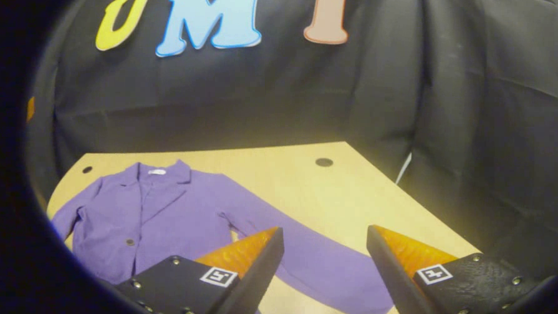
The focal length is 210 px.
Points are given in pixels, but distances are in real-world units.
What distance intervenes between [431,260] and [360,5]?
2.550 ft

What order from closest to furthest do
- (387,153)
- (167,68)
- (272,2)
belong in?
(272,2)
(167,68)
(387,153)

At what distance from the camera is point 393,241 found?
104 millimetres

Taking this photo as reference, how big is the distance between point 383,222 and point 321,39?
60.1 cm

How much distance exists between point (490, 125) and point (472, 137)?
76mm

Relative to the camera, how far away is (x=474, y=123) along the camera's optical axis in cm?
37.0

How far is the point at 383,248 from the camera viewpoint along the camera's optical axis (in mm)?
101

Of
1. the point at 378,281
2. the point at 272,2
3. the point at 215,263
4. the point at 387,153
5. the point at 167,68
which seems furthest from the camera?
the point at 387,153

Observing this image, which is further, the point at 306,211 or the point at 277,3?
the point at 277,3

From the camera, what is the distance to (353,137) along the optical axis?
69.4 centimetres

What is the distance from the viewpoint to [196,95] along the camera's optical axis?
0.563 m

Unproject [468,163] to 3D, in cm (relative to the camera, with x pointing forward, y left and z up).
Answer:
(40.7, -56.5, -4.5)

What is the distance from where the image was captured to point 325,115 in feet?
2.156

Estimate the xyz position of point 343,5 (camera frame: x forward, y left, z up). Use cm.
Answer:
(45.2, -17.5, 56.2)

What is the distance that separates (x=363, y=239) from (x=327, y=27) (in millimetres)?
657

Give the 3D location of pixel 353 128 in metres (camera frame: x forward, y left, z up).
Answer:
(0.680, -0.269, 0.114)

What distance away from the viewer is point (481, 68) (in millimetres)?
297

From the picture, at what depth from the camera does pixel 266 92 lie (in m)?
0.589

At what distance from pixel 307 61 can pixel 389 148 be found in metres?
0.456

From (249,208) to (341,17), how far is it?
676 mm

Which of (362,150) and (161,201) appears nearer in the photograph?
(161,201)

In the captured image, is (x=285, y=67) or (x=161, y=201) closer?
(x=161, y=201)

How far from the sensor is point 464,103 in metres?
0.384
